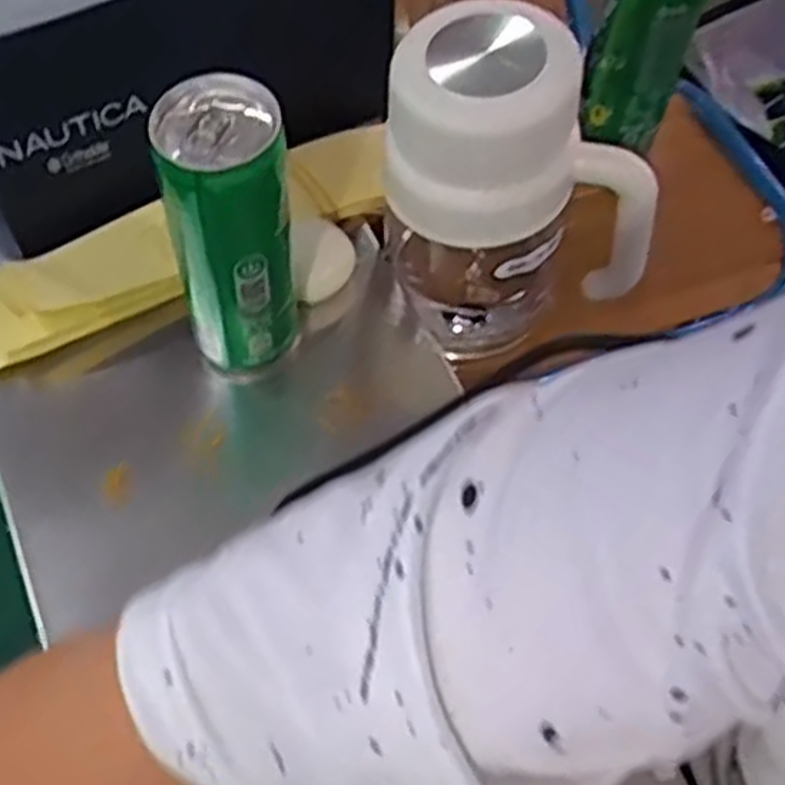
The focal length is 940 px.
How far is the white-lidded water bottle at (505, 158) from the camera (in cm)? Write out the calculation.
Edges: (487, 0), (487, 356)
Physical size: about 19.2 cm
Size in the image = 356 - 0 = 356 px
Depth = focal length * physical size / size in the image = 940 * 19.2 / 356 = 50.7 cm
